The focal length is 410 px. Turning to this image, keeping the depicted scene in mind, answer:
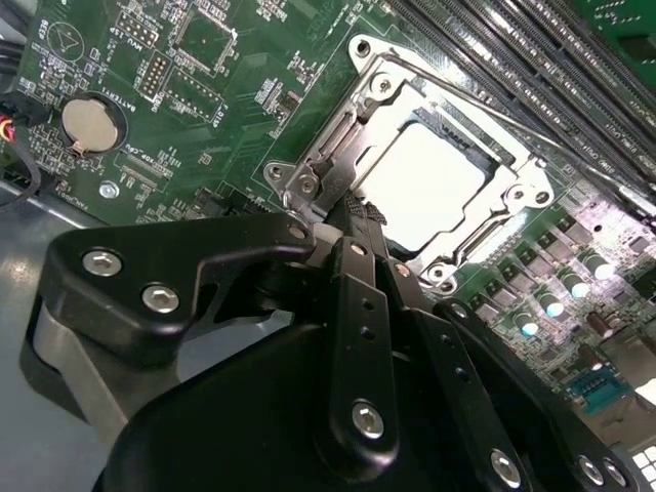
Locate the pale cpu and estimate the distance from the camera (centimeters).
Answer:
(426,186), 15.6 centimeters

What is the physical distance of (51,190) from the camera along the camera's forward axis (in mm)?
166

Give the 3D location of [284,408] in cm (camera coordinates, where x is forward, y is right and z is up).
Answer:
(6.6, -0.7, -2.7)

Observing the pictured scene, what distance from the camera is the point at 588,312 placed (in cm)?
19.6

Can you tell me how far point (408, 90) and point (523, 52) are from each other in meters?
0.041

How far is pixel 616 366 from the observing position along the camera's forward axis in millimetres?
195

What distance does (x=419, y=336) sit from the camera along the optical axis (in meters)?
0.092

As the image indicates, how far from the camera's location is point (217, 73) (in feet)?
0.474

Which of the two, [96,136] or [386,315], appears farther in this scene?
[96,136]

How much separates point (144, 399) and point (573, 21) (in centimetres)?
16.2

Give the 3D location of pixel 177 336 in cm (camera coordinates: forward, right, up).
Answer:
(6.8, -2.5, -1.6)

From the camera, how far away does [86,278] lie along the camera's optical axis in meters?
0.066

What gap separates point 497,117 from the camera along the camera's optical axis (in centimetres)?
15.0

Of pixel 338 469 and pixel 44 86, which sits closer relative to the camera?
pixel 338 469

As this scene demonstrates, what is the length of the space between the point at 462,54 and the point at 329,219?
7.5cm

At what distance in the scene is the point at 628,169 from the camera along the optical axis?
0.516ft

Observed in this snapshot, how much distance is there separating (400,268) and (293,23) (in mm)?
89

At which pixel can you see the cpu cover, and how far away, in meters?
(452,168), 0.152 meters

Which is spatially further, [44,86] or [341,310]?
[44,86]
